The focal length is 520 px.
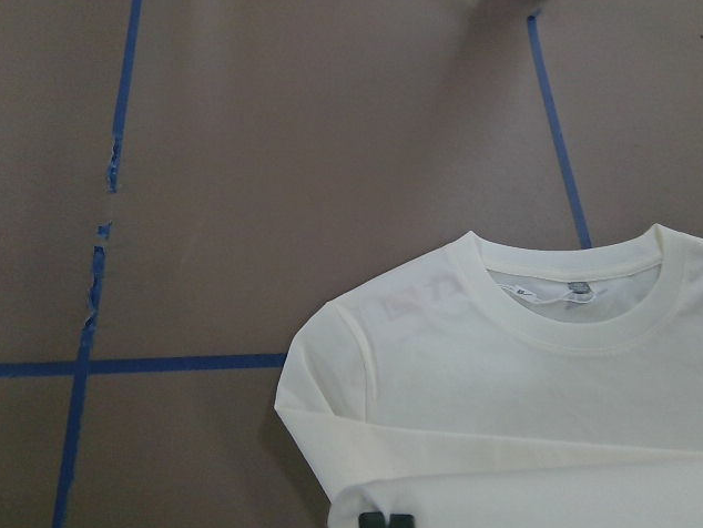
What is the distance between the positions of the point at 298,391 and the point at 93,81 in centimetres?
34.2

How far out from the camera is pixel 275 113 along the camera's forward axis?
47.1 centimetres

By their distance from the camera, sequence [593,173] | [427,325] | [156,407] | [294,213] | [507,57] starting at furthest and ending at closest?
[507,57] > [593,173] > [294,213] > [427,325] > [156,407]

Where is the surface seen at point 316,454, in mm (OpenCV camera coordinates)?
(-23, 126, 341)

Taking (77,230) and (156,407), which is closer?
(156,407)

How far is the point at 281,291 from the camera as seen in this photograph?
0.406m

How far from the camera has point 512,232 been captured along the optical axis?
43.7 cm

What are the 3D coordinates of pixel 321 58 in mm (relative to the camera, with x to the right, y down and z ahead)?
(-29, -199, 499)

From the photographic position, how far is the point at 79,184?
43.2cm

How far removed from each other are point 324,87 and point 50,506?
0.398 metres

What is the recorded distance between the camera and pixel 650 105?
1.638 feet

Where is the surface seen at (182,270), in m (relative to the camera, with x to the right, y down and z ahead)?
(-0.134, 0.005, 0.408)

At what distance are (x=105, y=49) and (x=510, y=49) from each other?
393 mm

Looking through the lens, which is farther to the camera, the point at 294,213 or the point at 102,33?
the point at 102,33

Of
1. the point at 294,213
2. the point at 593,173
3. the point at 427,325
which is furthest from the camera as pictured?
the point at 593,173

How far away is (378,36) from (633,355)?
1.219ft

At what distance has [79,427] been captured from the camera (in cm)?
35.9

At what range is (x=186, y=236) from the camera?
16.49 inches

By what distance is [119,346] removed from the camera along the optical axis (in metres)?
0.382

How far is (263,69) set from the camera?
1.607 feet

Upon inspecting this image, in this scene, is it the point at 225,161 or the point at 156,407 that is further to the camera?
the point at 225,161

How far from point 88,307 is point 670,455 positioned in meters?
0.444

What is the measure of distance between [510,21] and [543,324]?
323mm
